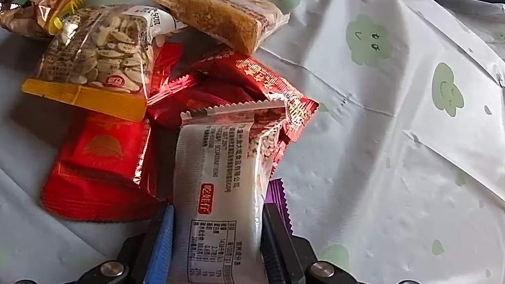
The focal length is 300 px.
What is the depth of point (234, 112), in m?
0.131
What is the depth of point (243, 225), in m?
0.104
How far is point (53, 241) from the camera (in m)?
0.130
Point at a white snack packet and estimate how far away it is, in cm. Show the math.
Location: (227, 144)
Edges: (173, 199), (262, 205)
Size in the image = sqrt((262 - 173)^2 + (205 - 199)^2) = 89 px
Real size: about 3.5 cm
Depth = focal length * real size / size in the image = 300 * 3.5 / 89 = 11.8 cm
